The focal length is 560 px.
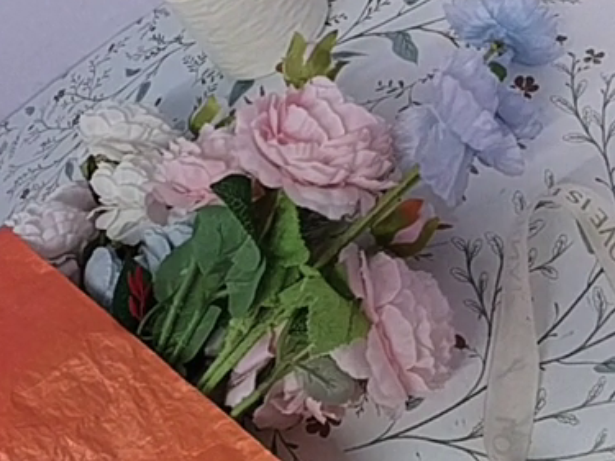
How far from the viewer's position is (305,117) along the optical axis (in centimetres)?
21.7

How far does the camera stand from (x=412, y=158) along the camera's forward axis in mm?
233

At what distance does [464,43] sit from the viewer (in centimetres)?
32.1

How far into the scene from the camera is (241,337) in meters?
0.249

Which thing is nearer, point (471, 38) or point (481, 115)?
point (481, 115)

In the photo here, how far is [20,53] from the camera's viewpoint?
0.544 metres

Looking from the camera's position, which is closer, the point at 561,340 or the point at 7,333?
the point at 561,340

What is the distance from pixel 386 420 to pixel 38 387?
16.6 cm

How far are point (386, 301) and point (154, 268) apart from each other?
0.453ft

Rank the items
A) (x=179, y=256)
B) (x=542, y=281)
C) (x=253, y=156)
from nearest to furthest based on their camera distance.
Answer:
(x=253, y=156) < (x=542, y=281) < (x=179, y=256)

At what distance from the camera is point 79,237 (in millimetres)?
320

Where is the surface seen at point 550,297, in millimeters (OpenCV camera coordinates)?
(109, 31, 236)

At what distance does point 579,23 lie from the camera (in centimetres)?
28.8

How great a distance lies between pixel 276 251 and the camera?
0.232 m

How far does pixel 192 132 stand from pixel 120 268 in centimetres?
12.5

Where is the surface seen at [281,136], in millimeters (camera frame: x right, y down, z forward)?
(-10, -37, 221)

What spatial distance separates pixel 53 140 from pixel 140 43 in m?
0.131

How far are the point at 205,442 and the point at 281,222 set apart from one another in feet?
0.338

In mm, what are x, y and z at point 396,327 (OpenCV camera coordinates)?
(33, 36, 205)

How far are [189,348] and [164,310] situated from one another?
22mm

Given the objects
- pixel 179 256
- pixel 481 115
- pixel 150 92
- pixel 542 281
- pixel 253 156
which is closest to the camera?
pixel 481 115

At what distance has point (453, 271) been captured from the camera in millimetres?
264

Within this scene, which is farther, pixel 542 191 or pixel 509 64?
pixel 509 64
